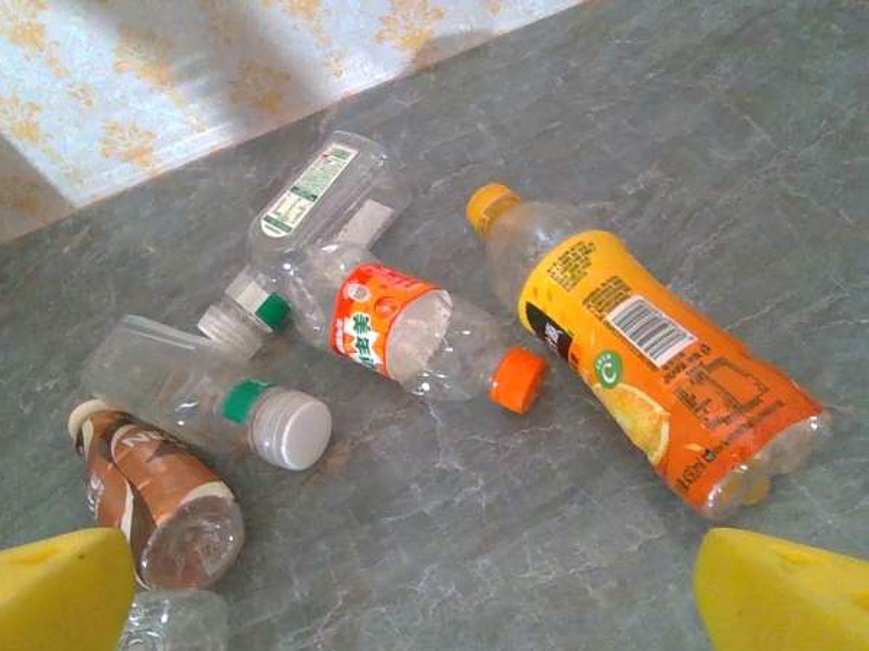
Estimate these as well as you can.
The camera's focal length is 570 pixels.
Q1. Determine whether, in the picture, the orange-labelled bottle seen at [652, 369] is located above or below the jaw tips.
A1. above

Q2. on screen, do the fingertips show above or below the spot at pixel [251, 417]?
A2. below

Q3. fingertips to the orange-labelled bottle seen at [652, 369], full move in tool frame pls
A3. 9.5 cm right, 3.4 cm down, 12.7 cm forward

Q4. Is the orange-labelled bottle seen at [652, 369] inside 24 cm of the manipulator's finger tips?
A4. yes

